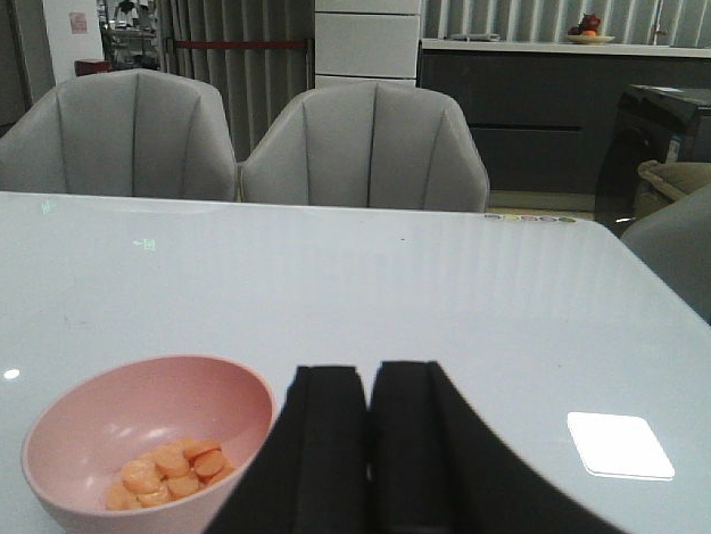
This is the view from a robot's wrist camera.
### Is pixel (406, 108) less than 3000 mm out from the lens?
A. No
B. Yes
B.

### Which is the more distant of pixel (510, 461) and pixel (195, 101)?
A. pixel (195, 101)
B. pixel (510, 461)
A.

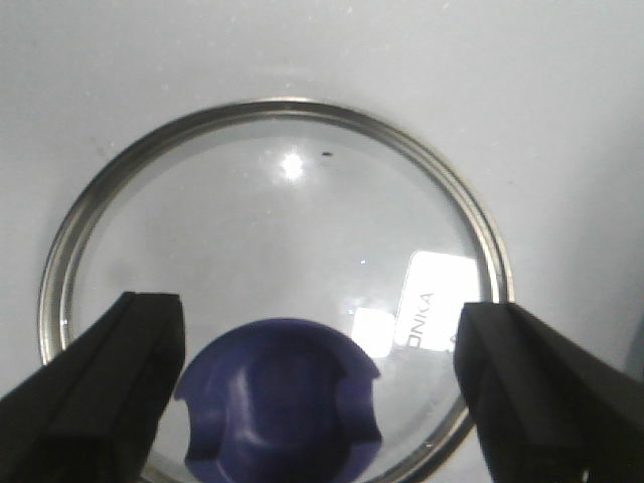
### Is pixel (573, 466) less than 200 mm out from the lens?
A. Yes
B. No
A.

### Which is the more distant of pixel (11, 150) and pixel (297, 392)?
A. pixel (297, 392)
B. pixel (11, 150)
B.

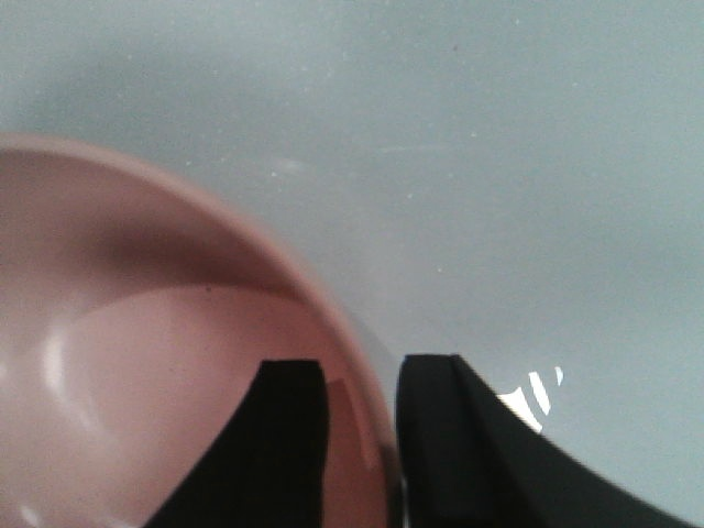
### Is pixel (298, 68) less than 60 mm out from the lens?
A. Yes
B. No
B.

